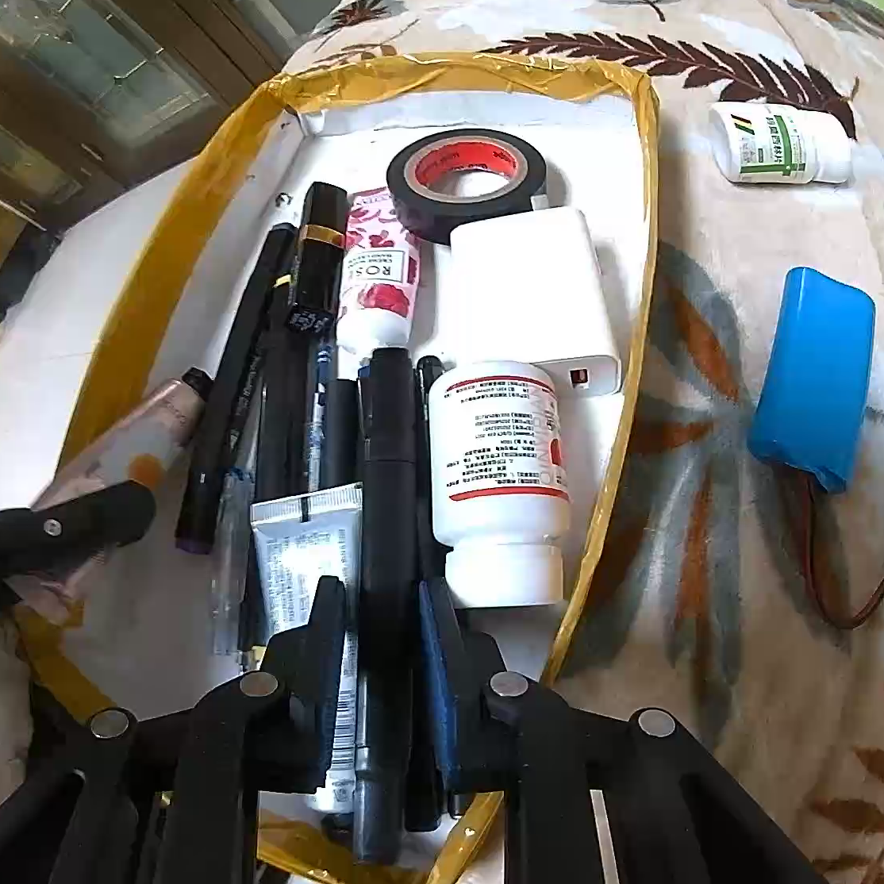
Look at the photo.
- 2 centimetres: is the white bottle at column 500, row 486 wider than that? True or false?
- True
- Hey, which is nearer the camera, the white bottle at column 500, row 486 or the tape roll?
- The white bottle
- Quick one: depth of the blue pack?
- ~9.7 centimetres
